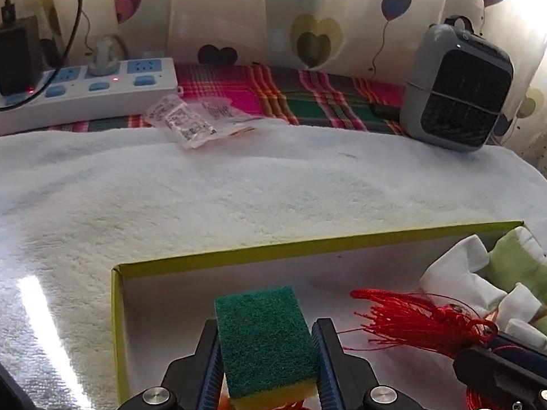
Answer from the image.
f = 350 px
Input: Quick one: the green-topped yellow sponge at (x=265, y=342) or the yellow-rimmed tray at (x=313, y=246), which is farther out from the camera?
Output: the yellow-rimmed tray
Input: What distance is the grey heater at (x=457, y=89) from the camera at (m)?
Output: 0.286 metres
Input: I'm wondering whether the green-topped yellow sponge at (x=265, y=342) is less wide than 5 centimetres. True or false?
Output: true
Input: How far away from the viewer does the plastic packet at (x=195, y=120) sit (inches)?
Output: 9.3 inches
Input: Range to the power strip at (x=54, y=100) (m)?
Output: 0.235 metres
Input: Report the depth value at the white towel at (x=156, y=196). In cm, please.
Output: 20.2 centimetres
